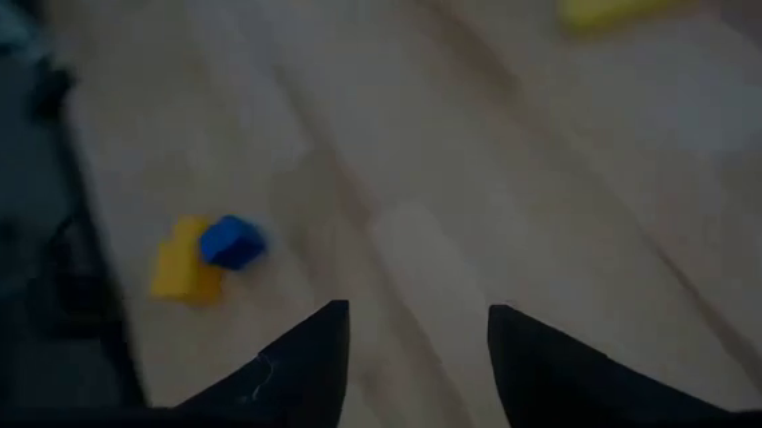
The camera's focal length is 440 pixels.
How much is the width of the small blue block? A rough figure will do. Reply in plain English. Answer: To fit around the small blue block, the fingers should spread 4 cm.
